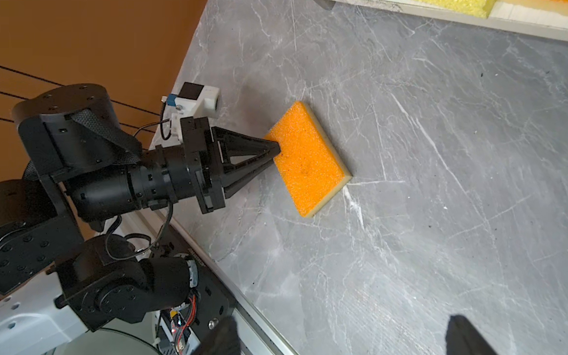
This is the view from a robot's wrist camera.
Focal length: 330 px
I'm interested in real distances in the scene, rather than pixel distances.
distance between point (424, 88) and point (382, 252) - 0.159 m
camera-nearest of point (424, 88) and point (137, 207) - point (424, 88)
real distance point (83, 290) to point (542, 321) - 0.421 m
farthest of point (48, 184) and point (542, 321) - point (48, 184)
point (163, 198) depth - 0.375 m
